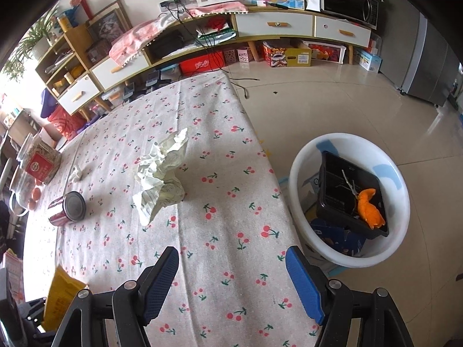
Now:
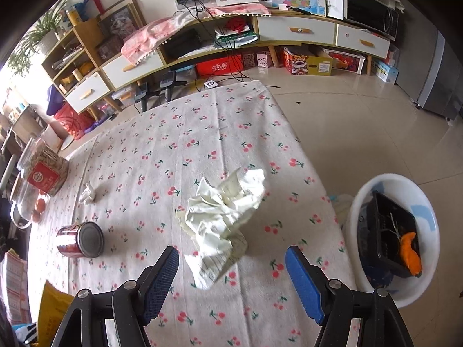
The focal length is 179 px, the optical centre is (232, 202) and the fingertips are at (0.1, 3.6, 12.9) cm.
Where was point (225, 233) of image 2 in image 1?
[157, 173]
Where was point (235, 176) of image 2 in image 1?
[173, 136]
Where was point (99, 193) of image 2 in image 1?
[85, 172]
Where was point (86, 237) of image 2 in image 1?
[71, 204]
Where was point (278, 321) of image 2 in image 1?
[210, 261]
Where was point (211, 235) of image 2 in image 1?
[149, 177]
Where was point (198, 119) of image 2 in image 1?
[163, 105]
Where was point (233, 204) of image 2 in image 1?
[165, 152]
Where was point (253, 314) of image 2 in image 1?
[188, 253]
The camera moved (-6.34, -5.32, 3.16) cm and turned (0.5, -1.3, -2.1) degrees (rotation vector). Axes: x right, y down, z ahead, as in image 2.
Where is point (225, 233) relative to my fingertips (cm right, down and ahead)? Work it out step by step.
Match in image 1: (157, 173)
Lens distortion: too large to triangulate
Depth by eye ≈ 13.2 cm
Right of the camera = (x - centre x) * depth / focal length = (225 - 232) * 13.2 / 179 = -0.5 cm
Down from the camera = (y - centre y) * depth / focal length = (233 - 202) * 13.2 / 179 = 2.3 cm
Offset = (right, down, depth) - fingertips = (-0.5, 2.3, 13.2) - (0.1, 3.6, 12.9) = (-0.6, -1.3, 0.3) cm
If I closed now, would that point be between the fingertips? maybe
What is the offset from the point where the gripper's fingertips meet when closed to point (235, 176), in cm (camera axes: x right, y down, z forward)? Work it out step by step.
Match in image 1: (173, 136)
Lens distortion: too large to triangulate
Depth by eye ≈ 14.9 cm
Right of the camera = (x - centre x) * depth / focal length = (235 - 232) * 14.9 / 179 = 0.2 cm
Down from the camera = (y - centre y) * depth / focal length = (176 - 202) * 14.9 / 179 = -2.2 cm
Offset = (right, down, depth) - fingertips = (0.2, -2.2, 14.9) - (0.1, 3.6, 12.9) = (0.1, -5.8, 2.0) cm
If I closed now, would that point be between the fingertips? no
